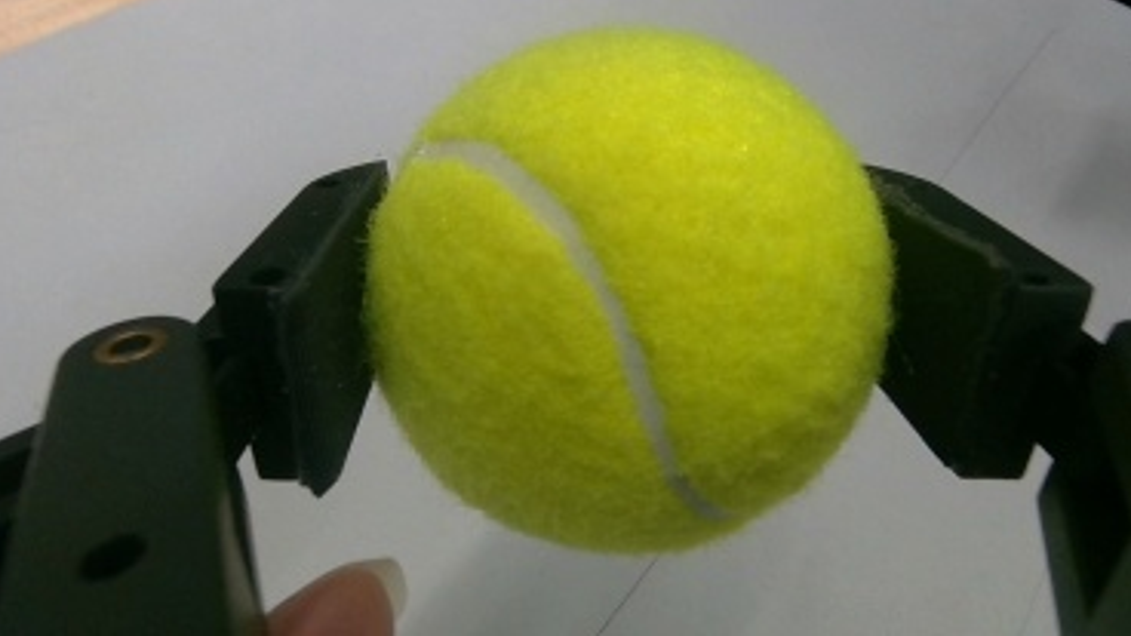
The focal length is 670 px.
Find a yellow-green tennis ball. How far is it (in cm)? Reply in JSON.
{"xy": [631, 271], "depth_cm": 7.0}
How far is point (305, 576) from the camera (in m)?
0.167
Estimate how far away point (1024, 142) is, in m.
0.318
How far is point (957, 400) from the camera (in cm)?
8.2
